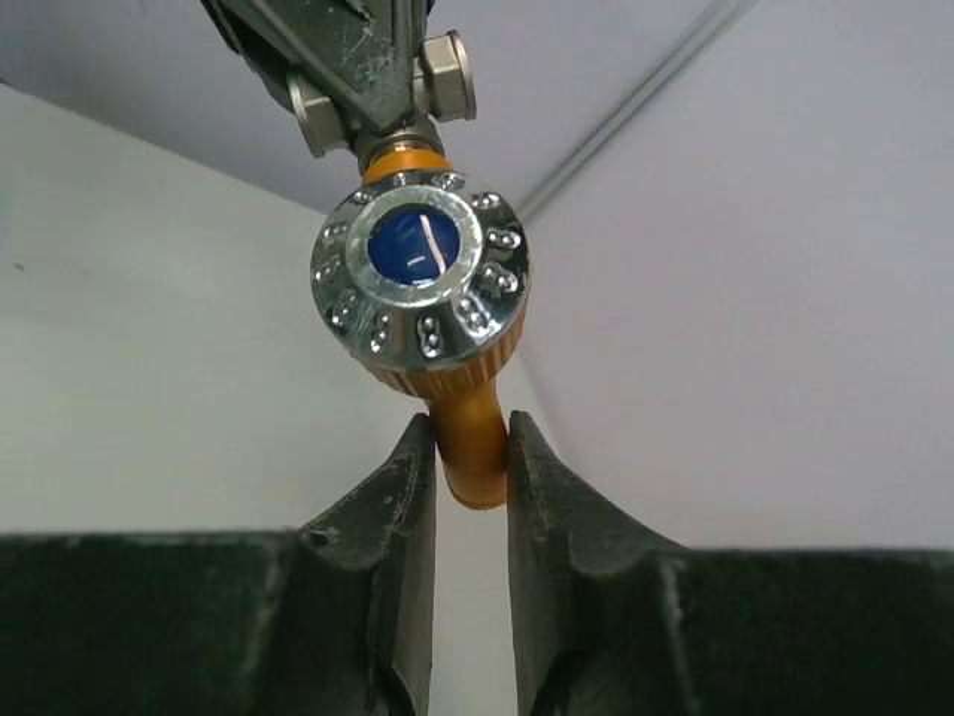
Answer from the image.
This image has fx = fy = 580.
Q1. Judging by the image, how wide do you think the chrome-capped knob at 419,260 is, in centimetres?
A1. Around 3.7 centimetres.

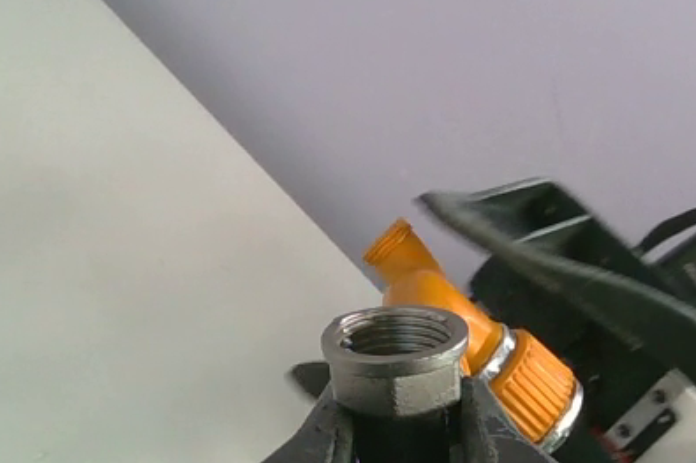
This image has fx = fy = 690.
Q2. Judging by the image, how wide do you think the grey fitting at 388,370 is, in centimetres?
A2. Around 2.3 centimetres.

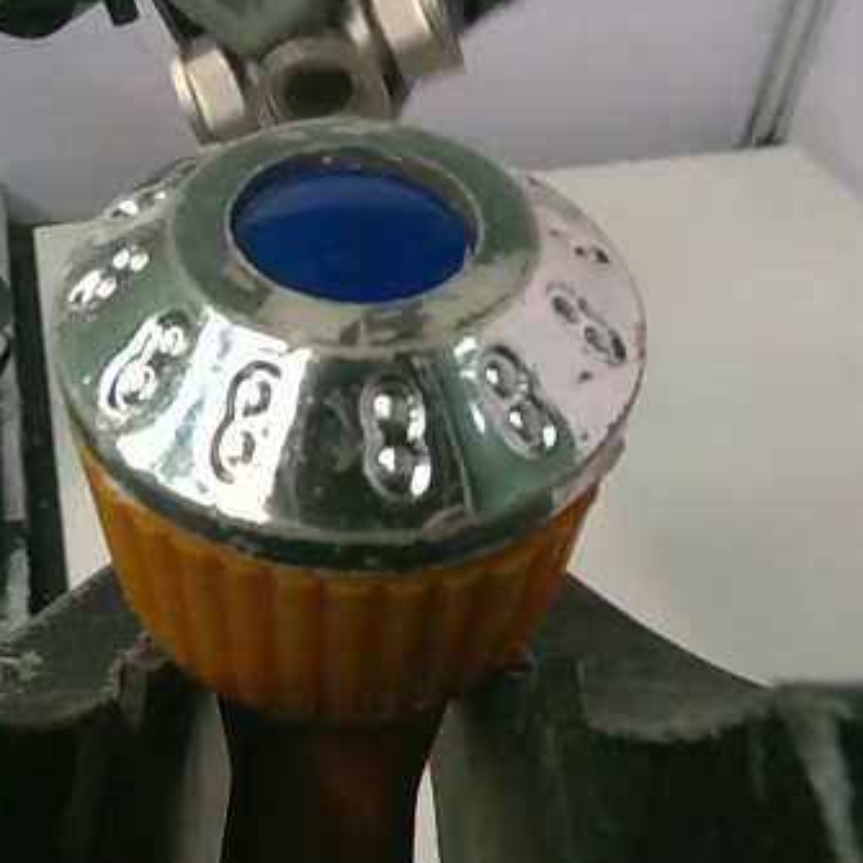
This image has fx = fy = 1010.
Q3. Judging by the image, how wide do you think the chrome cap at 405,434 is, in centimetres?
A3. Around 4.5 centimetres.

